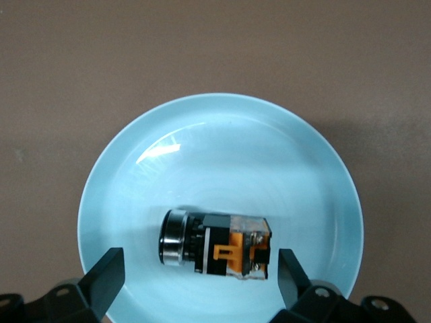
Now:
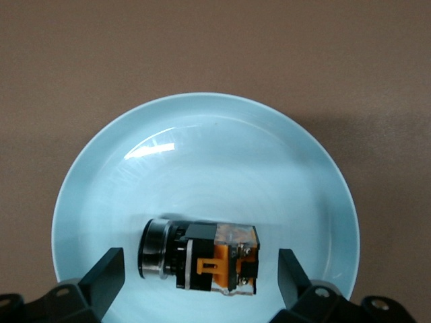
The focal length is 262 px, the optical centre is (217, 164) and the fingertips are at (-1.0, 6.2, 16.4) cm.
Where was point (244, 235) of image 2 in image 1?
[256, 225]
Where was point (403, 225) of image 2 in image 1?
[404, 219]
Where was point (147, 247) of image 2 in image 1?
[168, 235]
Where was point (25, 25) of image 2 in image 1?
[55, 29]
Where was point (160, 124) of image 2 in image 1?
[178, 122]
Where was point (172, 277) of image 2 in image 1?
[190, 263]
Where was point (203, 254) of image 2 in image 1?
[219, 241]
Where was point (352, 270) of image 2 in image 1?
[356, 260]
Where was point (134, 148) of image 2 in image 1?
[153, 144]
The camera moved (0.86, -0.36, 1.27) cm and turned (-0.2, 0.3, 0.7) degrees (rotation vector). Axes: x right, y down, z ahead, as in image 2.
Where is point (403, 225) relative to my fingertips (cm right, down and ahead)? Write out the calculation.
Match in image 1: (404, 219)
Lens distortion: small
With the camera's turn undone = (404, 219) rotated by (0.2, -0.3, -0.7) degrees = (402, 216)
Disparity in y = 216 − 225 = -9 px, too small to triangulate
Depth by eye ≈ 17.0 cm
Right of the camera = (x − centre x) × depth / focal length = (403 − 217) × 17.0 / 262 = 12.1 cm
Down from the camera = (y − centre y) × depth / focal length = (225 − 164) × 17.0 / 262 = 4.0 cm
From the fingertips = (right, down, depth) − fingertips = (12.1, 4.0, 17.0) − (-1.0, 6.2, 16.4) = (13.1, -2.2, 0.6) cm
Between the fingers? no
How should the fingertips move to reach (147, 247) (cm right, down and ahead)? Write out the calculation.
Match in image 1: (168, 235)
Lens distortion: small
With the camera's turn undone = (168, 235) rotated by (0.2, -0.3, -0.7) degrees = (167, 235)
Disparity in x = 167 − 147 = 20 px
Pixels from centre = 167 − 217 = -50 px
Depth = (focal length × move right − pixels from centre × move ahead) / disparity = (262 × 0.86 − (-50) × 1.27) / 20 = (225.32 − (-63.5)) / 20 = 288.82 / 20 = 14.4 cm
Right of the camera = (x − centre x) × depth / focal length = (147 − 217) × 14.4 / 262 = -3.8 cm
Down from the camera = (y − centre y) × depth / focal length = (247 − 164) × 14.4 / 262 = 4.6 cm
From the fingertips = (right, down, depth) − fingertips = (-3.8, 4.6, 14.4) − (-1.0, 6.2, 16.4) = (-2.8, -1.6, -2.0) cm
Between the fingers? no
